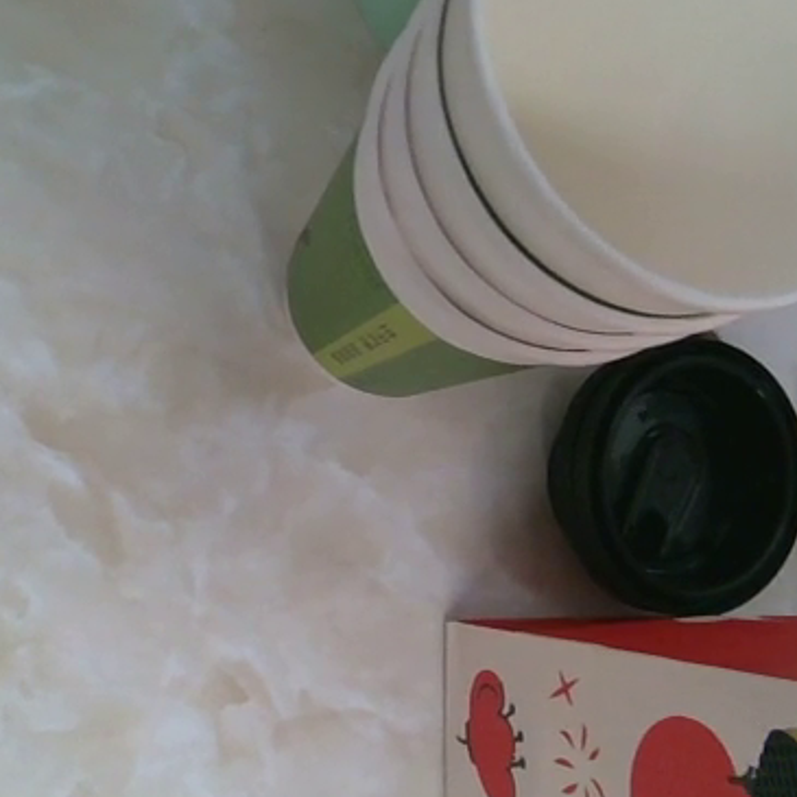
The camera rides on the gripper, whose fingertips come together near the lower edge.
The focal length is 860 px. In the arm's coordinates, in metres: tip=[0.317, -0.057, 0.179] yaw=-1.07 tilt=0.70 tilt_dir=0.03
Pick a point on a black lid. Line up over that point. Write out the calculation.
Black lid: pixel (677, 461)
Spot straight below the gripper: (126, 654)
Gap right in the image ≈ 0.179 m
Gap up in the image ≈ 0.062 m
Image right, in the arm's axes = (cos(yaw), sin(yaw)) = (cos(-1.07), sin(-1.07)) = (0.480, -0.877)
Image up, in the arm's axes = (-sin(yaw), cos(yaw)) = (0.877, 0.480)
Move = gap right × image right + gap up × image up = 0.179 × (0.480, -0.877) + 0.062 × (0.877, 0.480) = (0.140, -0.127) m
Goal = tip + move = (0.317, -0.057) + (0.140, -0.127) = (0.457, -0.184) m
Distance to move = √(0.140² + (-0.127)²) = 0.189 m
Lined up already (within 0.02 m)? 0.189 ≥ 0.02, so no
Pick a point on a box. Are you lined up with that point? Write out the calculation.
Box: pixel (605, 741)
Spot straight below the gripper: (126, 654)
Gap right in the image ≈ 0.098 m
Gap up in the image ≈ -0.016 m
Image right, in the arm's axes = (cos(yaw), sin(yaw)) = (cos(-1.07), sin(-1.07)) = (0.480, -0.877)
Image up, in the arm's axes = (-sin(yaw), cos(yaw)) = (0.877, 0.480)
Move = gap right × image right + gap up × image up = 0.098 × (0.480, -0.877) + (-0.016) × (0.877, 0.480) = (0.033, -0.094) m
Goal = tip + move = (0.317, -0.057) + (0.033, -0.094) = (0.350, -0.151) m
Distance to move = √(0.033² + (-0.094)²) = 0.100 m
Lined up (within 0.02 m)? 0.100 ≥ 0.02, so no
